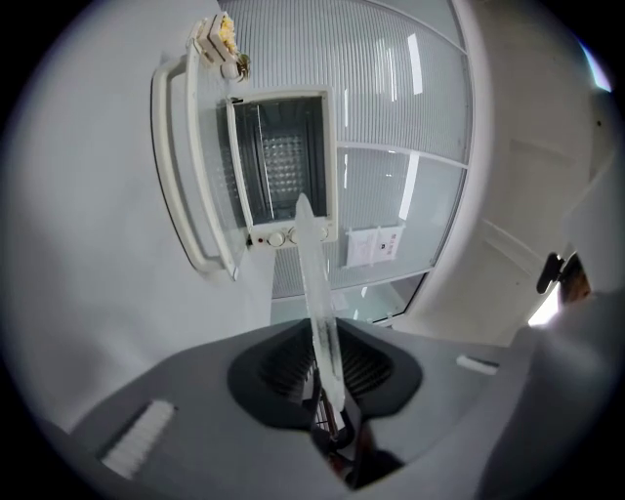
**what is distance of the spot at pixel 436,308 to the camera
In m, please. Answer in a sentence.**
From the lens, the spot at pixel 436,308 is about 2.051m away.

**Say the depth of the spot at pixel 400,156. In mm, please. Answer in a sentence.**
The distance between the lens and the spot at pixel 400,156 is 749mm.

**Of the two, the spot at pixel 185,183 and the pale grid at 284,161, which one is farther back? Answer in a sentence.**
Of the spot at pixel 185,183 and the pale grid at 284,161, the more remote from the camera is the pale grid at 284,161.

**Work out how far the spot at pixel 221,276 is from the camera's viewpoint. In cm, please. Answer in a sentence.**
The camera sees the spot at pixel 221,276 at a depth of 24.7cm.

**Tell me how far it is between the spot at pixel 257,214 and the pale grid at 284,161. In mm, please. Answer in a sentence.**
The pale grid at 284,161 lies at a distance from the spot at pixel 257,214 of about 251mm.

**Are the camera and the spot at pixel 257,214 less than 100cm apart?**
Yep.

